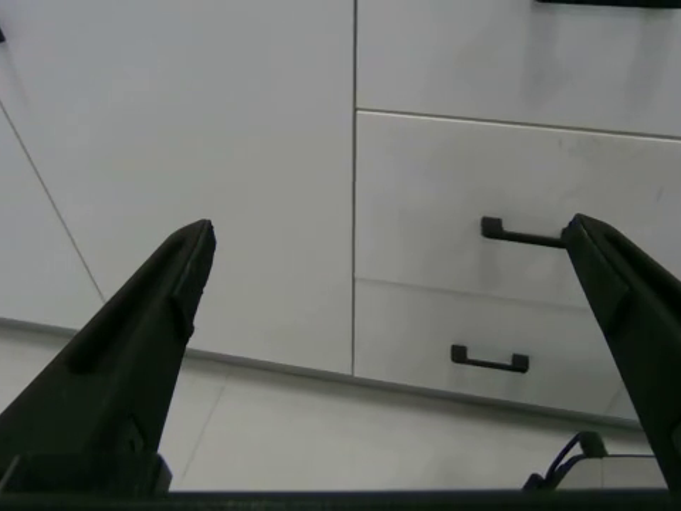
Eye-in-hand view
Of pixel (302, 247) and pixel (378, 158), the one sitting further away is pixel (302, 247).
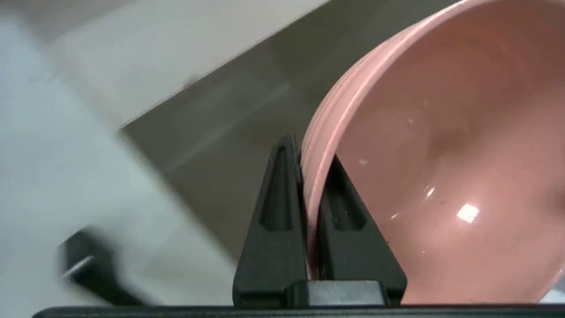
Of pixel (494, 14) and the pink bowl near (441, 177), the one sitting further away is the pink bowl near (441, 177).
